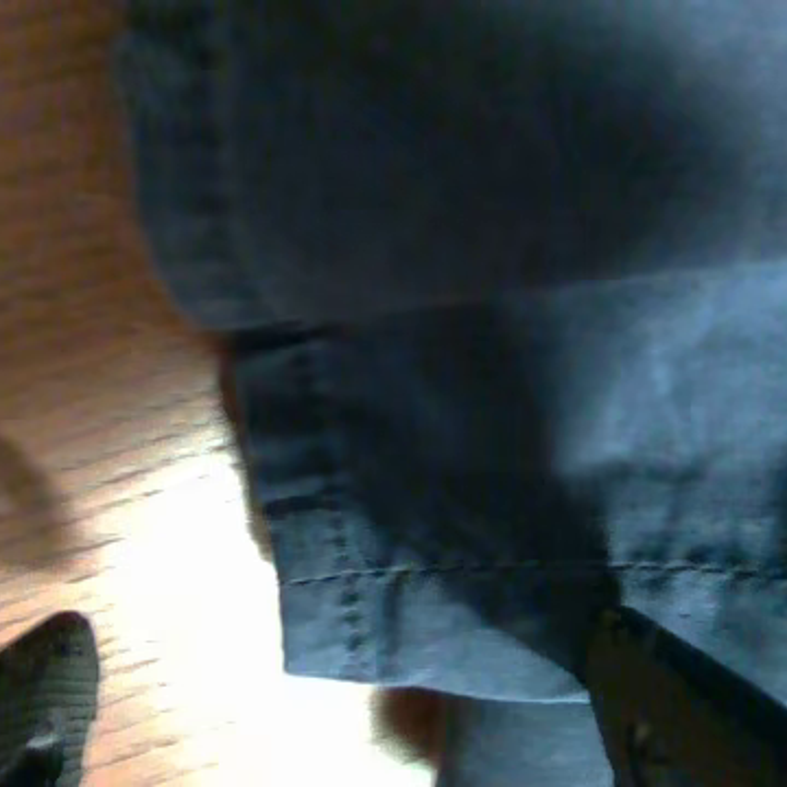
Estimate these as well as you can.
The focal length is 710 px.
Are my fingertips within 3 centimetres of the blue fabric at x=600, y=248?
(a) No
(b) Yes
(a)
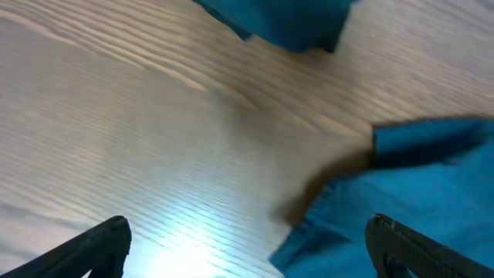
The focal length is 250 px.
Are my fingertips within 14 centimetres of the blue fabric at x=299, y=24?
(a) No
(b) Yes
(a)
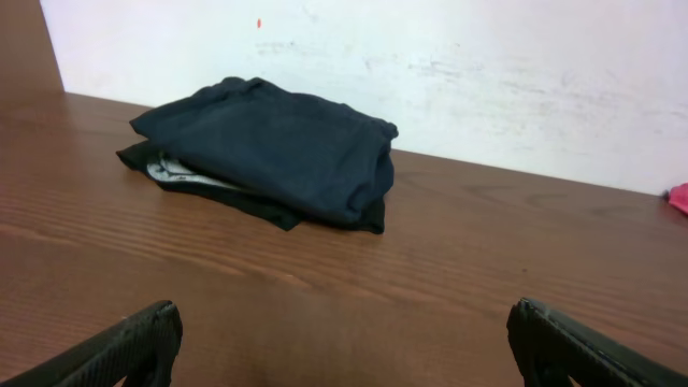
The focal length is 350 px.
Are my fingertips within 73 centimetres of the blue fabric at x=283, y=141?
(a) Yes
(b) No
(a)
